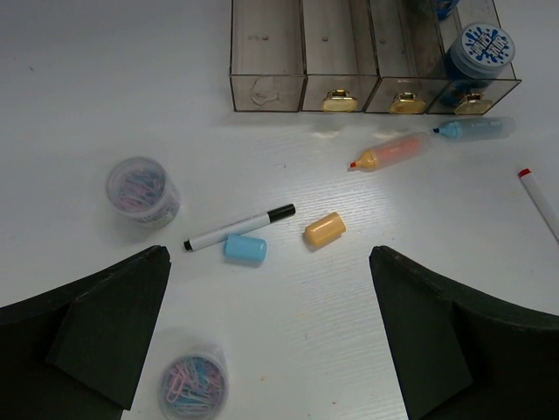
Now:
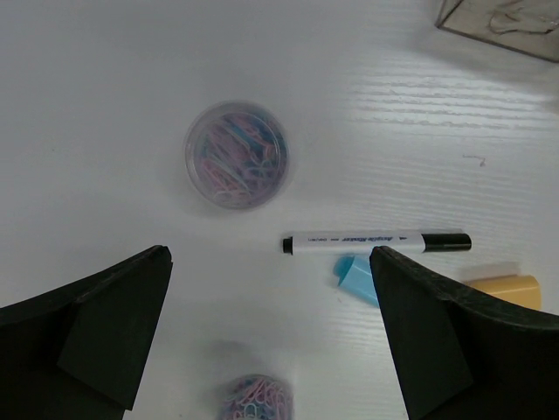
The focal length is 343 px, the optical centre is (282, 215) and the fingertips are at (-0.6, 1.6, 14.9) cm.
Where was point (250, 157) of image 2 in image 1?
[147, 188]
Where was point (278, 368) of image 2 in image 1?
[207, 337]
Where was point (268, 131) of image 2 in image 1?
[154, 173]
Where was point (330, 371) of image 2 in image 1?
[243, 324]
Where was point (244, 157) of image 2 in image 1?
[143, 189]
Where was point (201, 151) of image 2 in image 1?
[118, 194]
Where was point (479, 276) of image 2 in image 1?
[311, 225]
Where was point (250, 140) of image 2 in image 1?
[144, 180]
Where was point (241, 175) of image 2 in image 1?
[143, 198]
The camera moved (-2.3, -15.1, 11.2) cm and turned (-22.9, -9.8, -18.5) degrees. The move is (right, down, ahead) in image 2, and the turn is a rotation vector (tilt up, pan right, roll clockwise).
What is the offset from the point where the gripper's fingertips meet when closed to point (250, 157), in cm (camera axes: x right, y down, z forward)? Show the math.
Same point in image 1: (147, 188)
Lens distortion: small
Corrected for the turn = (147, 188) rotated by (22.9, 9.8, 18.5) degrees = (237, 7)
Parallax in y = 7 − 157 = -150 px
Pixels from centre = 7 − 215 = -208 px
Depth = (focal length × move down − pixels from centre × move ahead) / parallax = (343 × (-15.1) − (-208) × 11.2) / (-150) = (-5179.3 − (-2329.6)) / (-150) = -2849.7 / (-150) = 19.0 cm
Right of the camera = (x − centre x) × depth / focal length = (250 − 282) × 19.0 / 343 = -1.8 cm
Down from the camera = (y − centre y) × depth / focal length = (157 − 215) × 19.0 / 343 = -3.2 cm
Offset = (right, down, depth) − fingertips = (-1.8, -3.2, 19.0) − (-0.6, 1.6, 14.9) = (-1.2, -4.8, 4.1) cm
Between the fingers? no
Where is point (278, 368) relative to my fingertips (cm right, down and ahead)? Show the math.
Same point in image 1: (207, 337)
Lens distortion: small
Corrected for the turn = (207, 337) rotated by (22.9, 9.8, 18.5) degrees = (258, 177)
Parallax in y = 177 − 368 = -191 px
Pixels from centre = 177 − 215 = -38 px
Depth = (focal length × move down − pixels from centre × move ahead) / parallax = (343 × (-15.1) − (-38) × 11.2) / (-191) = (-5179.3 − (-425.6)) / (-191) = -4753.7 / (-191) = 24.9 cm
Right of the camera = (x − centre x) × depth / focal length = (278 − 282) × 24.9 / 343 = -0.3 cm
Down from the camera = (y − centre y) × depth / focal length = (368 − 215) × 24.9 / 343 = 11.1 cm
Offset = (right, down, depth) − fingertips = (-0.3, 11.1, 24.9) − (-0.6, 1.6, 14.9) = (0.3, 9.5, 10.0) cm
Between the fingers? no
